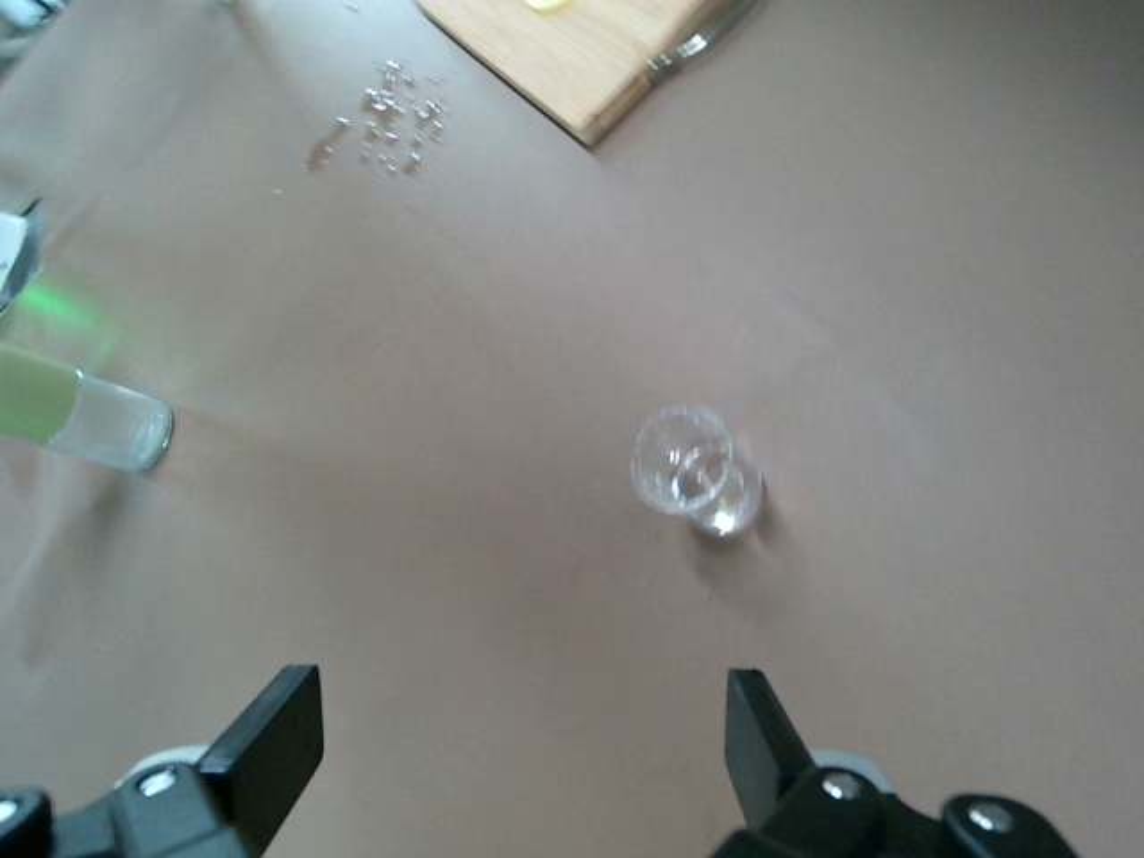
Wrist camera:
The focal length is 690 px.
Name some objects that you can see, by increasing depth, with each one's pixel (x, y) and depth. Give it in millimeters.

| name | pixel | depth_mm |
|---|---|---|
| clear glass | [685, 462] | 366 |
| knife | [681, 56] | 469 |
| wooden cutting board | [583, 61] | 498 |
| clear glass | [109, 424] | 597 |

